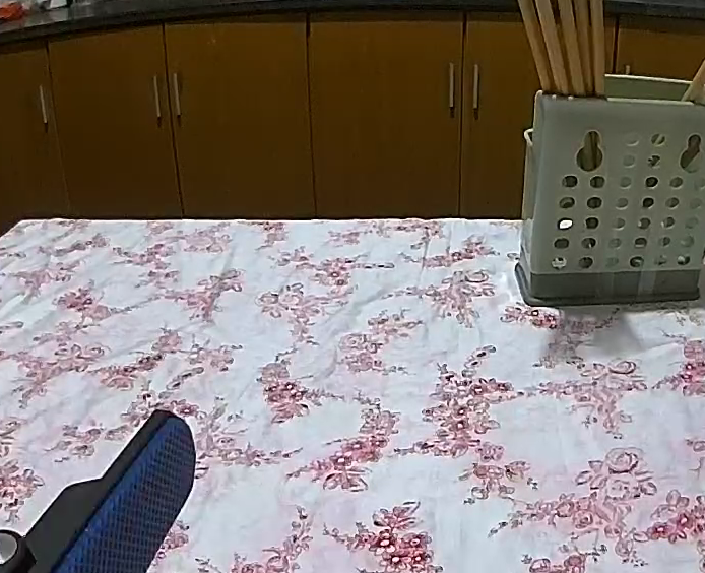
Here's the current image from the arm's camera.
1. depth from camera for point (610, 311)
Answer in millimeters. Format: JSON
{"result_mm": 399}
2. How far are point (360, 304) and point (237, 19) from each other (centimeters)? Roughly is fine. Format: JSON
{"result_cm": 125}
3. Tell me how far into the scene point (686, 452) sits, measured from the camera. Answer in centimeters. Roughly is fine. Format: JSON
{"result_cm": 28}
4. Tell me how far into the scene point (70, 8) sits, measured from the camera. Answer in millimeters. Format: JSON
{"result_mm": 1811}
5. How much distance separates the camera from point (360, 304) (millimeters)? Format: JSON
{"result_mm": 425}
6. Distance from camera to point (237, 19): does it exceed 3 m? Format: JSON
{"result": false}
